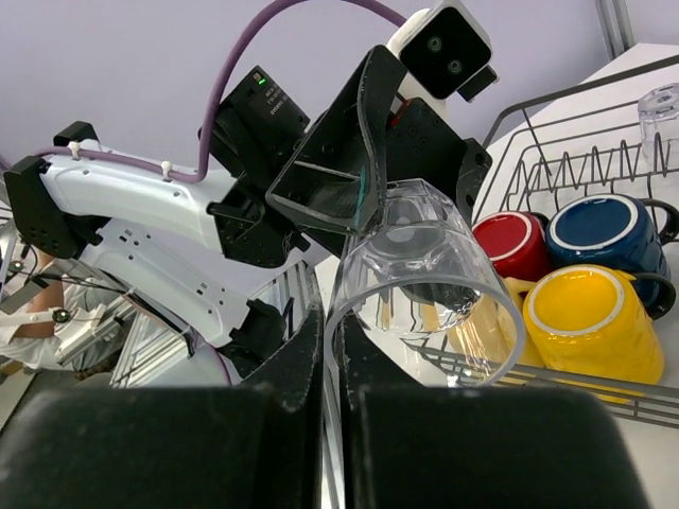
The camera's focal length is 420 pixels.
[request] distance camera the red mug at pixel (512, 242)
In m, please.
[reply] 0.405 m
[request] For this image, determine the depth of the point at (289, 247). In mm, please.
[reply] 339 mm
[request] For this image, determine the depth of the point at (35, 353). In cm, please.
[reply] 142.2 cm
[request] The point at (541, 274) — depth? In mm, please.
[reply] 401 mm
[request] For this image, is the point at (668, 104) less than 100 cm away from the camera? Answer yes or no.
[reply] Yes
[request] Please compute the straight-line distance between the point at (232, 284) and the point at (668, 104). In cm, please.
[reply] 76.0 cm
